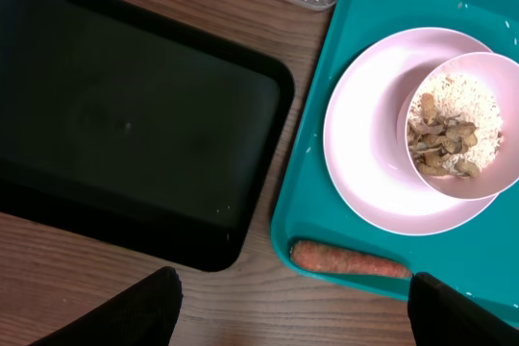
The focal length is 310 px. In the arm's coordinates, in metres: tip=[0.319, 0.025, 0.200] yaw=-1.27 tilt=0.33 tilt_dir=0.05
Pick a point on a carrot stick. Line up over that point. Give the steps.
Carrot stick: pixel (317, 258)
Going straight down, the gripper lands at: (277, 179)
Error right in the image ≈ 0.037 m
Error up in the image ≈ -0.068 m
Image right, in the arm's axes = (cos(yaw), sin(yaw)) = (cos(-1.27), sin(-1.27)) = (0.296, -0.955)
Image up, in the arm's axes = (-sin(yaw), cos(yaw)) = (0.955, 0.296)
Move = error right × image right + error up × image up = 0.037 × (0.296, -0.955) + (-0.068) × (0.955, 0.296) = (-0.054, -0.055) m
Target = tip + move = (0.319, 0.025) + (-0.054, -0.055) = (0.265, -0.030) m
Length of the move = √((-0.054)² + (-0.055)²) = 0.077 m
Already lined up (within 0.02 m)? 0.077 ≥ 0.02, so no
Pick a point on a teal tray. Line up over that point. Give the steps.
Teal tray: pixel (505, 259)
Going straight down, the gripper lands at: (277, 179)
Error right in the image ≈ 0.242 m
Error up in the image ≈ -0.084 m
Image right, in the arm's axes = (cos(yaw), sin(yaw)) = (cos(-1.27), sin(-1.27)) = (0.296, -0.955)
Image up, in the arm's axes = (-sin(yaw), cos(yaw)) = (0.955, 0.296)
Move = error right × image right + error up × image up = 0.242 × (0.296, -0.955) + (-0.084) × (0.955, 0.296) = (-0.009, -0.256) m
Target = tip + move = (0.319, 0.025) + (-0.009, -0.256) = (0.310, -0.231) m
Length of the move = √((-0.009)² + (-0.256)²) = 0.256 m
Already lined up (within 0.02 m)? 0.256 ≥ 0.02, so no
